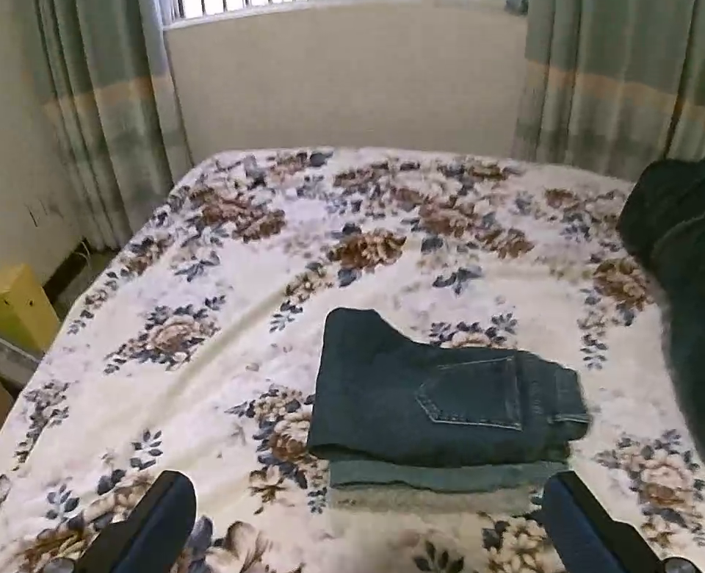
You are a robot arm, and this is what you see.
Q1. Which one's nearer, pixel (460, 419) or pixel (130, 93)? Answer in a sentence.
A1. Between pixel (130, 93) and pixel (460, 419), the nearer to the camera turns out to be pixel (460, 419).

Q2. Estimate the camera's range to pixel (48, 267). Answer in a sentence.
A2. Seen from the camera, pixel (48, 267) lies at a depth of 1.68 m.

Q3. What's the range from the camera to pixel (326, 556)? Answer in a sentence.
A3. Pixel (326, 556) has a depth from the camera of 0.48 m.

Q4. Which is farther from the spot the photo was taken from, pixel (213, 9) or pixel (324, 505)? Answer in a sentence.
A4. Checking pixel (213, 9) against pixel (324, 505), the farther from the camera turns out to be pixel (213, 9).

Q5. How much distance separates the camera from pixel (5, 179)? Answer in a sentence.
A5. The camera's distance to pixel (5, 179) comes out to 1.36 m.

